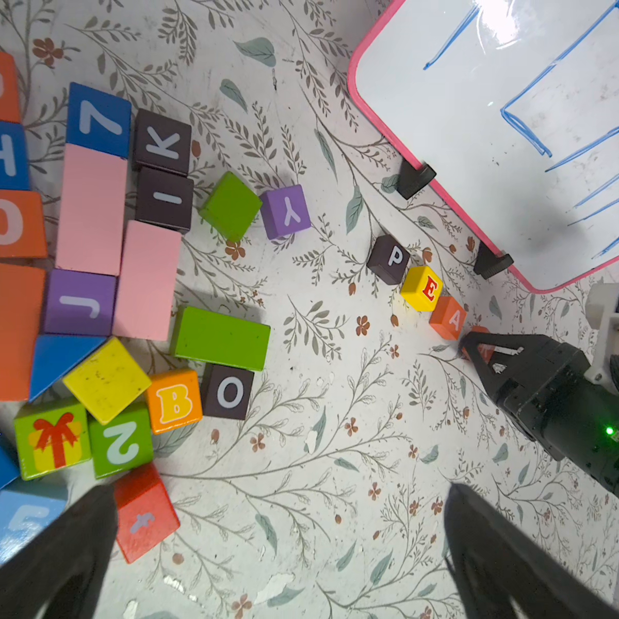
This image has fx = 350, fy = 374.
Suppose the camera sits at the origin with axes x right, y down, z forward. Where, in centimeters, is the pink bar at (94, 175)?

(-10.2, -6.5, 18.2)

